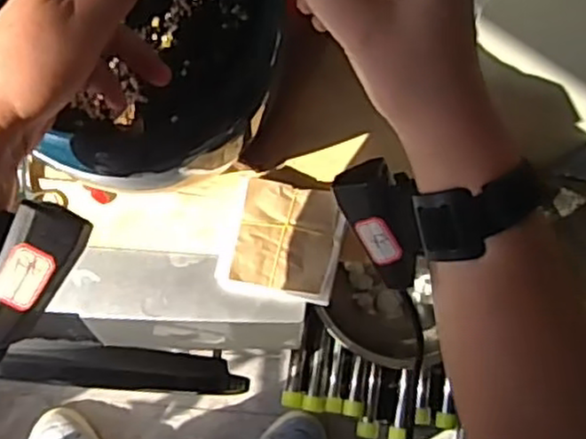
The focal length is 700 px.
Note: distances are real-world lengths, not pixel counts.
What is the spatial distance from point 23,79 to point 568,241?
0.800 m

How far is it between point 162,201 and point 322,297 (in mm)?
159

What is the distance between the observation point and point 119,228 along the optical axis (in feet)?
1.966

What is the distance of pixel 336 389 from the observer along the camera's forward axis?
0.996m

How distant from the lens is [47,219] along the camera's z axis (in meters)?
0.324

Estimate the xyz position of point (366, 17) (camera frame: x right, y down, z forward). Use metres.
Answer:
(0.032, -0.089, 0.311)

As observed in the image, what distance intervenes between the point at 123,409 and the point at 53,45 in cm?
115.6

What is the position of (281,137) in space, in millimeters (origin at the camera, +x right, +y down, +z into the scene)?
(-10, -69, 594)

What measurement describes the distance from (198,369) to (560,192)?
0.514 meters

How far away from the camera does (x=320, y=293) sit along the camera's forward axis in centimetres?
56.0

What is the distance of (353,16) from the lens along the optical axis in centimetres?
31.2

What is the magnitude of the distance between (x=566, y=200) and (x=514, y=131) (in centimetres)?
16.9

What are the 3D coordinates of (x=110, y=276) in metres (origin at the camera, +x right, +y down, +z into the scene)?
(-0.156, 0.049, 0.600)

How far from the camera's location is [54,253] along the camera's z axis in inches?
12.82

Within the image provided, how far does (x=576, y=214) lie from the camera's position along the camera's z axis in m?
0.943

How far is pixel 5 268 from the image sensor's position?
31.9 centimetres

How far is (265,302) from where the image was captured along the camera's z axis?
0.588 meters
